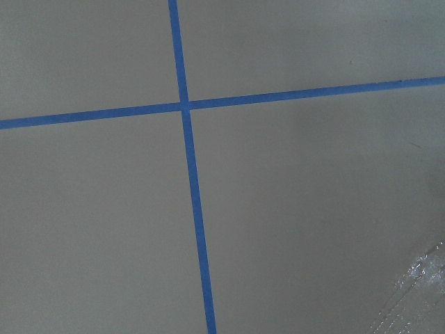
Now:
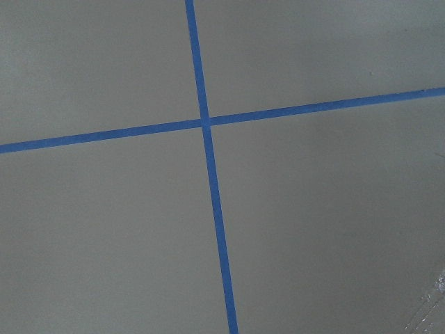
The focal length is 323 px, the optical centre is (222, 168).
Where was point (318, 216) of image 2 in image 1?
[296, 204]
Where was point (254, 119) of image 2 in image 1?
[234, 104]
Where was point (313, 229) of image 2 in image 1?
[291, 216]
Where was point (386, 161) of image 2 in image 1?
[364, 150]
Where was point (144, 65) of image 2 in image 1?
[121, 44]
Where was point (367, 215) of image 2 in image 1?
[345, 203]
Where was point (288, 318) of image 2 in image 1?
[265, 305]
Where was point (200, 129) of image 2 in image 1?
[179, 112]
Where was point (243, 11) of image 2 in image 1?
out of view
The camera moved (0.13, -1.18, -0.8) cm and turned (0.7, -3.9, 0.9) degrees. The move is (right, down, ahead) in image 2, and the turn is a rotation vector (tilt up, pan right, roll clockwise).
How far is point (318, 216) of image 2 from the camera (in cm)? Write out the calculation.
Same point in image 1: (296, 204)
Lens distortion: small
With the camera's turn undone = (296, 204) rotated by (-0.7, 3.9, -0.9) degrees = (320, 207)
Parallax in y = 207 - 216 = -9 px, too small to triangulate
Depth by eye ≈ 38.0 cm
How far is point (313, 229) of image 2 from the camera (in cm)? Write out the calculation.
Same point in image 1: (291, 216)
Lens distortion: small
With the camera's turn undone = (291, 216) rotated by (-0.7, 3.9, -0.9) degrees = (315, 220)
Parallax in y = 220 - 229 = -9 px, too small to triangulate
Depth by eye ≈ 37.9 cm
